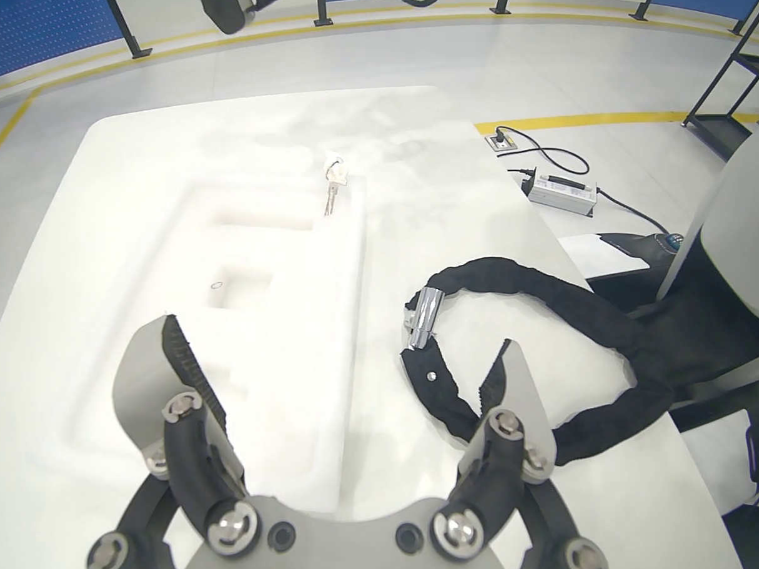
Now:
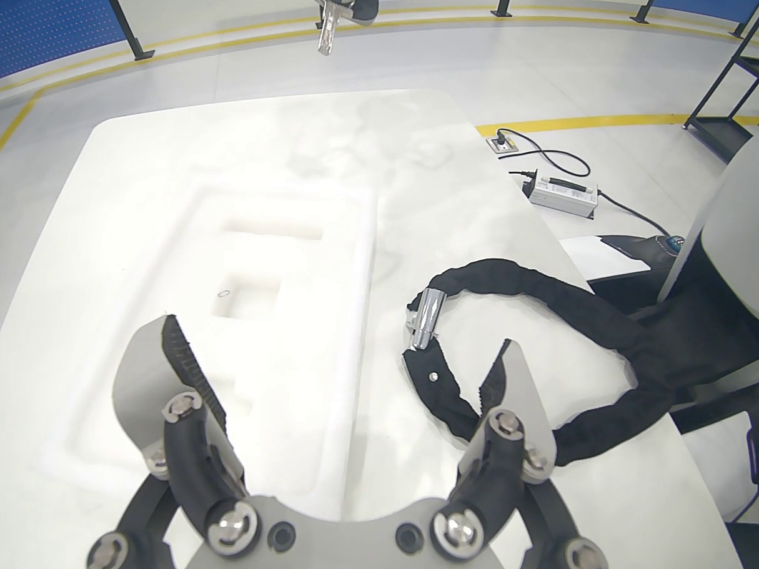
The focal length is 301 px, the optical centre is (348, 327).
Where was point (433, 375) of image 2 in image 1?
[431, 375]
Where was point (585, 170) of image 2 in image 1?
[584, 168]
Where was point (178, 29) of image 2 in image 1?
[176, 26]
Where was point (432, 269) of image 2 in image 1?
[429, 268]
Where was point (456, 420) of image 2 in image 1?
[454, 420]
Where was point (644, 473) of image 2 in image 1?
[643, 473]
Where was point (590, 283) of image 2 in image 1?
[589, 281]
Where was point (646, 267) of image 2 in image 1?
[645, 264]
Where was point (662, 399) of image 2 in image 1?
[661, 398]
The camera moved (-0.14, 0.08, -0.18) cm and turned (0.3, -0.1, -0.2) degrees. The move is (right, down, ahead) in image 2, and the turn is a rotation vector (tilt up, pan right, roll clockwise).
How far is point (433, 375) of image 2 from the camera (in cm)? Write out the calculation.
Match in image 1: (431, 375)
Lens distortion: small
With the camera's turn undone = (431, 375) rotated by (-0.3, 0.1, 0.2) degrees = (431, 377)
Parallax in x = 431 - 433 = -2 px, too small to triangulate
Depth: about 23.5 cm
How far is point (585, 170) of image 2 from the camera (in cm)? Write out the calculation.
Match in image 1: (584, 168)
Lens distortion: too large to triangulate
Depth: about 134.0 cm
